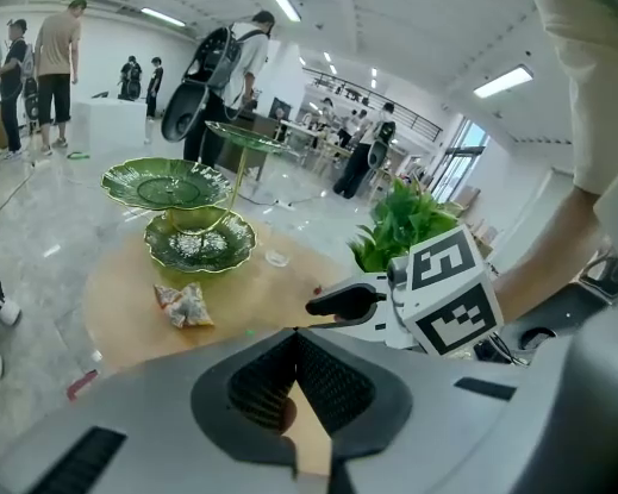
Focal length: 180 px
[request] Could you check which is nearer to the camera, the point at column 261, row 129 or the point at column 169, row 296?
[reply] The point at column 169, row 296
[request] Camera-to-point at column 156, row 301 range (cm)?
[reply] 24.1 cm
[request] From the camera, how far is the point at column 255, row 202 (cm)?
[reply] 161.3 cm
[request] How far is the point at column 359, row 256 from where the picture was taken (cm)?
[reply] 42.0 cm
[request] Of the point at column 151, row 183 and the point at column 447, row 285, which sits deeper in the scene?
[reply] The point at column 151, row 183
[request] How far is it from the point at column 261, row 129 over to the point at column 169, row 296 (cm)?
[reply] 180.6 cm
